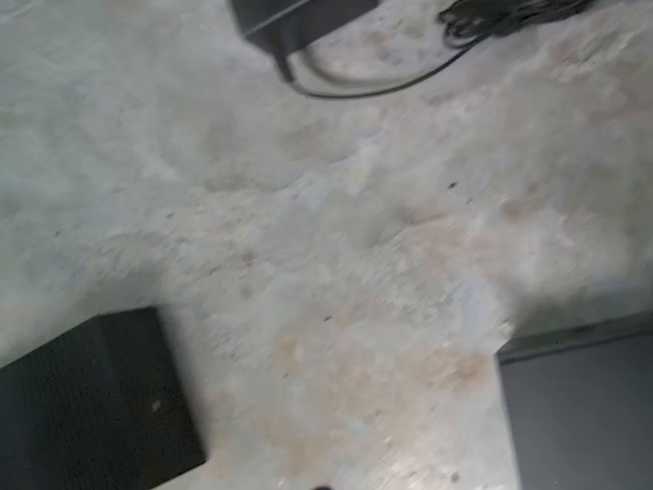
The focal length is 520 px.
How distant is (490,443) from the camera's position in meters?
0.191

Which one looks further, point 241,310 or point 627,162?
point 241,310

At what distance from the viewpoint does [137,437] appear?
234mm

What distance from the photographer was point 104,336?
0.242 m

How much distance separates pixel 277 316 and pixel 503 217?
0.103 metres

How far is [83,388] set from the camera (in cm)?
24.6

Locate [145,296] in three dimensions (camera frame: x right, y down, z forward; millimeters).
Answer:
(-74, 20, 269)

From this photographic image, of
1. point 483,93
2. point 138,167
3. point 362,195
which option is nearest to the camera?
point 483,93

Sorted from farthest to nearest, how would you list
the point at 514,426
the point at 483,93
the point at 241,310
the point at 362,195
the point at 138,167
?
the point at 138,167 → the point at 241,310 → the point at 362,195 → the point at 483,93 → the point at 514,426

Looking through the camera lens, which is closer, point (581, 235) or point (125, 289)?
point (581, 235)

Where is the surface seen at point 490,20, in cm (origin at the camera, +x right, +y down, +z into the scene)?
(5.9, -7.7, 18.0)

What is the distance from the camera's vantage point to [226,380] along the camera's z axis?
24.8 centimetres

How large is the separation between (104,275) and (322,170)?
4.52 inches

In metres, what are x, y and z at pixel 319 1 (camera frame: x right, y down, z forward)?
(-0.001, -0.086, 0.202)

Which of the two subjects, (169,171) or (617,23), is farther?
(169,171)

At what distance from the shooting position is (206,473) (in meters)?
0.252

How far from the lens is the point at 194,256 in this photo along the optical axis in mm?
257

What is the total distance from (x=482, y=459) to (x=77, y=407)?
15.8 centimetres

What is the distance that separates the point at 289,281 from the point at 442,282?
6.6cm

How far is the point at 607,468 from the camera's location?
149mm

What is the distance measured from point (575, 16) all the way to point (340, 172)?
4.31 inches

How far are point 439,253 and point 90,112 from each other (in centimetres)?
18.0

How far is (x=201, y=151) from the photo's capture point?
256 millimetres
